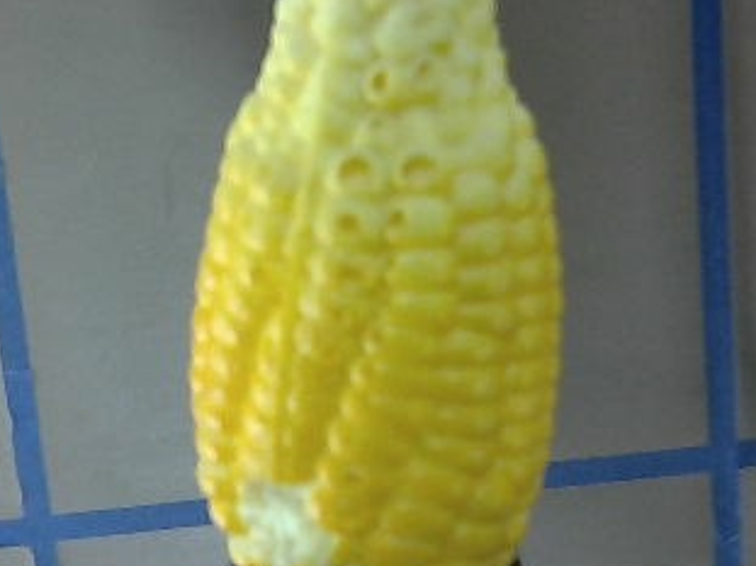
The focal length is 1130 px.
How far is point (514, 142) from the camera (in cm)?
11.9
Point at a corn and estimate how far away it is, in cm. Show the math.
Position in the image: (378, 278)
Endpoints: (198, 291), (560, 291)
Apparent size = 560 - 198 = 362 px
True size: about 4.1 cm
Depth = focal length * true size / apparent size = 1130 * 4.1 / 362 = 12.8 cm
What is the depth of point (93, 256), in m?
0.38
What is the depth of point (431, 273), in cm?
11.6
